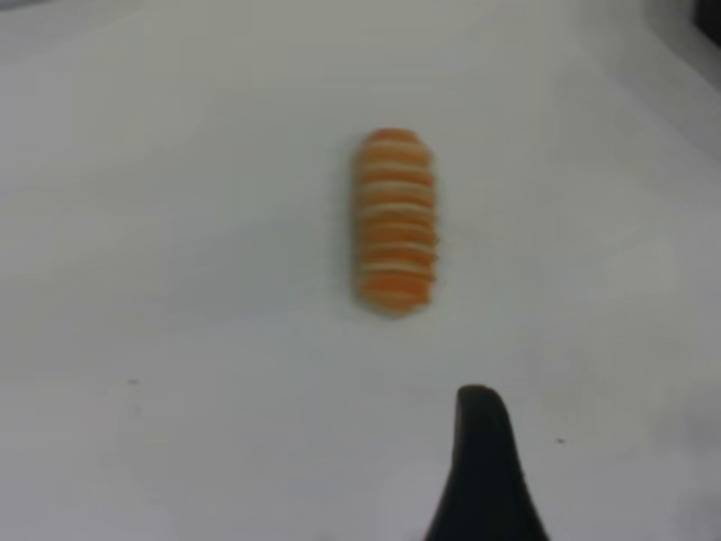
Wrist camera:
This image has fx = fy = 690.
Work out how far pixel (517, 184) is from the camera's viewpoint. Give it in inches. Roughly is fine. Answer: The depth is 22 in.
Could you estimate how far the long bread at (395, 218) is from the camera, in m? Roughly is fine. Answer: The long bread at (395, 218) sits about 0.50 m away.
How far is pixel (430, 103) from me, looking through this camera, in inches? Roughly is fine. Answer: 23 in.
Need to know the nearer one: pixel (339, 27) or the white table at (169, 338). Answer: The closer one is the white table at (169, 338).
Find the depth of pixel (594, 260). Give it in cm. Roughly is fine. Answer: Depth: 52 cm.
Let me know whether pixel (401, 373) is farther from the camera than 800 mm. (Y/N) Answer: N
